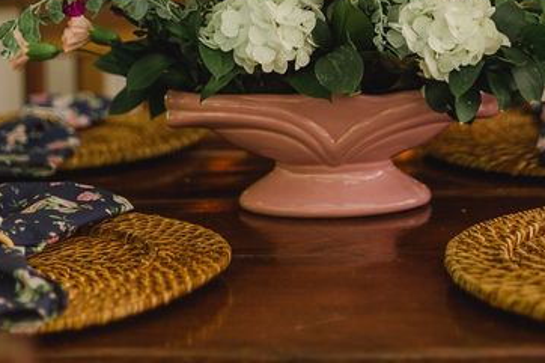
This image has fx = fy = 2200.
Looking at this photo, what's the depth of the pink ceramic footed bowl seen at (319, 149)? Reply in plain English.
From the lens, the pink ceramic footed bowl seen at (319, 149) is about 1.88 meters away.
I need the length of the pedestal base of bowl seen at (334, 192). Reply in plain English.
Based on the photo, the length of the pedestal base of bowl seen at (334, 192) is estimated at 0.16 meters.
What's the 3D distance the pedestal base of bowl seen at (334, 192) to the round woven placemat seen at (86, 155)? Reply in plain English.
Straight-line distance, the pedestal base of bowl seen at (334, 192) to the round woven placemat seen at (86, 155): 0.36 meters.
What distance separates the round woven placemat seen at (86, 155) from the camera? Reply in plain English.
The depth of the round woven placemat seen at (86, 155) is 2.16 meters.
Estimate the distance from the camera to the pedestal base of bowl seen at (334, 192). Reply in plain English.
In this image, the depth of the pedestal base of bowl seen at (334, 192) is roughly 1.91 meters.
